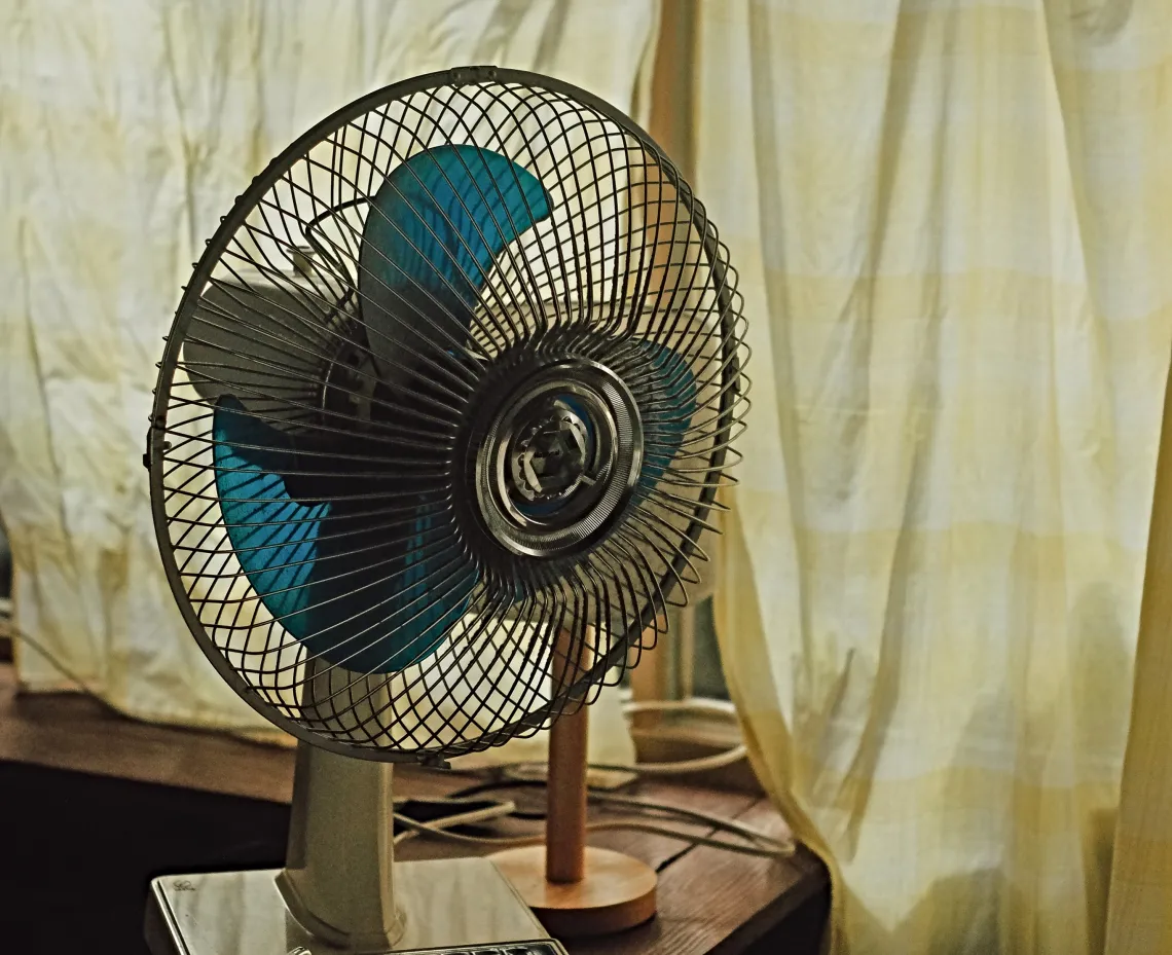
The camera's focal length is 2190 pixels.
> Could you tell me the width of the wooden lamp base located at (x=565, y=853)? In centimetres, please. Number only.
10.2
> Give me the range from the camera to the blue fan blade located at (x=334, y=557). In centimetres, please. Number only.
105.7
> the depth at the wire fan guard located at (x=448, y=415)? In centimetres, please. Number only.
107.1
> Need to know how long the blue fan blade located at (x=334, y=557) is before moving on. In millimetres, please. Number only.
155
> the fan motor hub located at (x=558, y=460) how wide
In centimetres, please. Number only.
10.5
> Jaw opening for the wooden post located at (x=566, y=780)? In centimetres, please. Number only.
2.2
